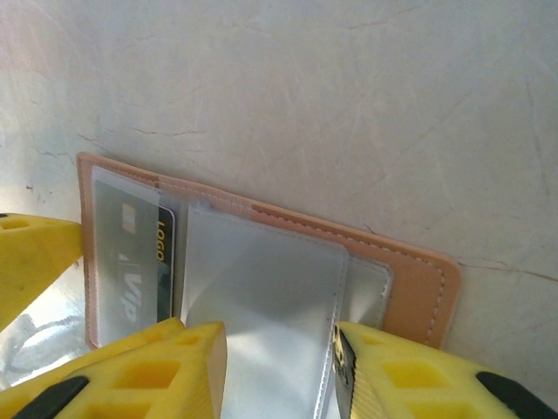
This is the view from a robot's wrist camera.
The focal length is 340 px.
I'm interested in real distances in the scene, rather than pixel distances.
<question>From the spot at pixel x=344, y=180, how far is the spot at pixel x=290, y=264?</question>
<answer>~3.0 centimetres</answer>
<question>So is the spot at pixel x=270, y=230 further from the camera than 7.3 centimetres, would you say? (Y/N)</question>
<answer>Y</answer>
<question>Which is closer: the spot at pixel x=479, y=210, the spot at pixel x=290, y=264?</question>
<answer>the spot at pixel x=479, y=210</answer>
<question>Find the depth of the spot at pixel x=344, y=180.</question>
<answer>~9.0 centimetres</answer>
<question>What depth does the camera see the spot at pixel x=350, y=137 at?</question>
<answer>~8.7 centimetres</answer>
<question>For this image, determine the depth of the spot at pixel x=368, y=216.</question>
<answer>~8.8 centimetres</answer>
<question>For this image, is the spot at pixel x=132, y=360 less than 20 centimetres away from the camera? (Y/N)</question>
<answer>Y</answer>
